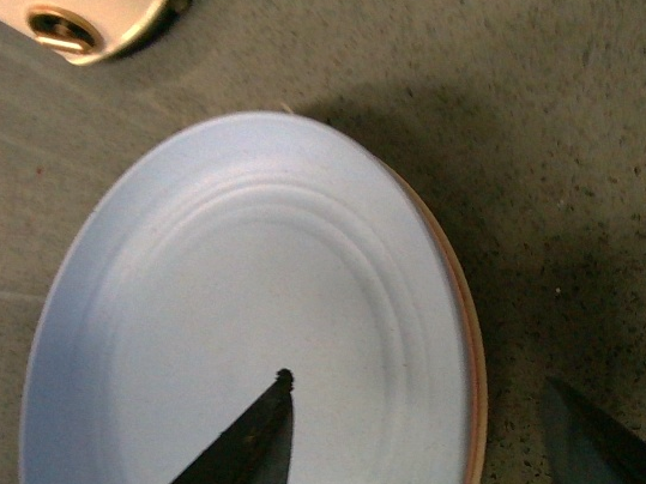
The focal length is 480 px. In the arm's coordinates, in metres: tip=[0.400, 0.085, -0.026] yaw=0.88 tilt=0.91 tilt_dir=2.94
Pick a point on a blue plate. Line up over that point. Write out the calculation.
Blue plate: pixel (229, 339)
Spot straight below the gripper: (478, 396)
Error right in the picture ≈ -0.116 m
Error up in the picture ≈ 0.024 m
Picture right, in the arm's axes = (cos(yaw), sin(yaw)) = (cos(0.88), sin(0.88)) = (0.637, 0.771)
Picture up, in the arm's axes = (-sin(yaw), cos(yaw)) = (-0.771, 0.637)
Move = error right × picture right + error up × picture up = -0.116 × (0.637, 0.771) + 0.024 × (-0.771, 0.637) = (-0.092, -0.074) m
Target = tip + move = (0.400, 0.085) + (-0.092, -0.074) = (0.308, 0.011) m
Length of the move = √((-0.092)² + (-0.074)²) = 0.118 m
Lined up already (within 0.02 m)? 0.118 ≥ 0.02, so no
